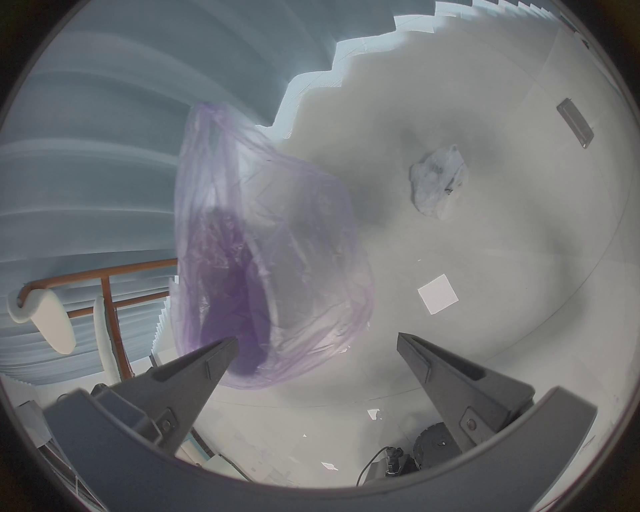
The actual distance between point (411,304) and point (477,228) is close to 0.187 m.
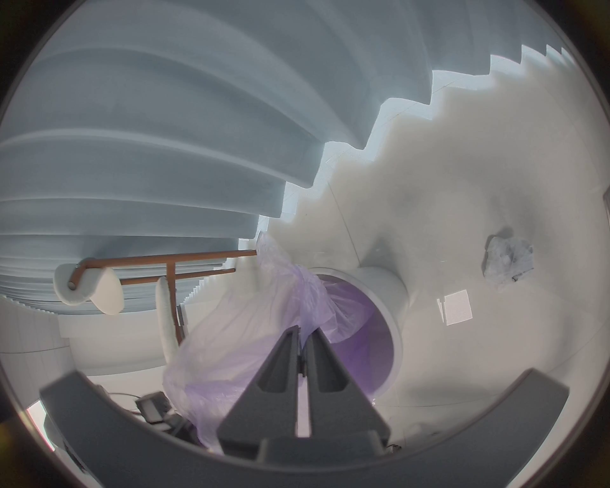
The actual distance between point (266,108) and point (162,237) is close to 0.584 m.
